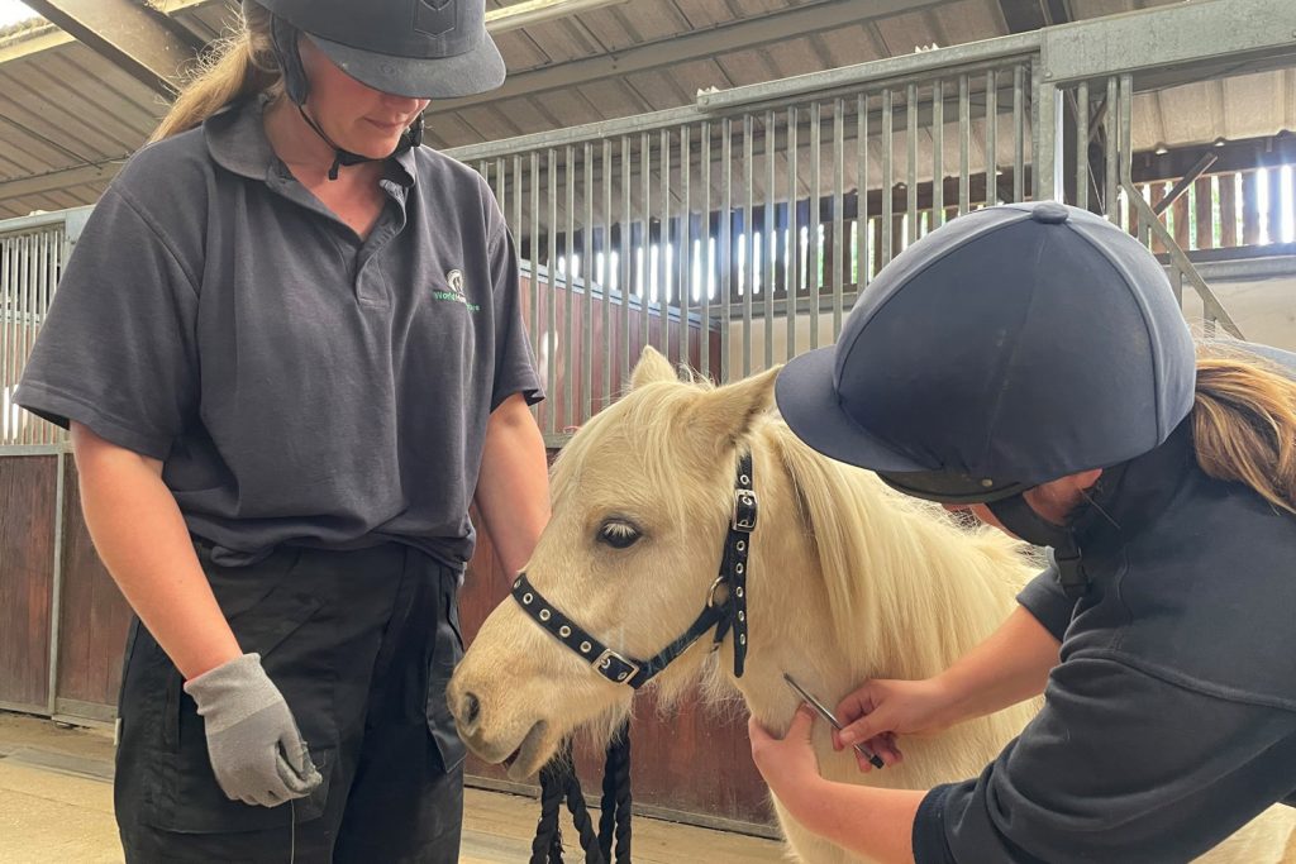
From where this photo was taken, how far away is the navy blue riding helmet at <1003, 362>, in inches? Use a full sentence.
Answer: The depth of the navy blue riding helmet at <1003, 362> is 35.3 in.
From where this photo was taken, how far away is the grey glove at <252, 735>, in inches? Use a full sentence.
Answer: The depth of the grey glove at <252, 735> is 40.4 in.
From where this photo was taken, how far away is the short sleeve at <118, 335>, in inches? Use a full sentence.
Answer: The depth of the short sleeve at <118, 335> is 40.8 in.
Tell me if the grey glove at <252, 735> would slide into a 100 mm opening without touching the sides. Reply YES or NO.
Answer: YES
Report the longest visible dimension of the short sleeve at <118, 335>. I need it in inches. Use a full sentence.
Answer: The overall length of the short sleeve at <118, 335> works out to 8.7 in.
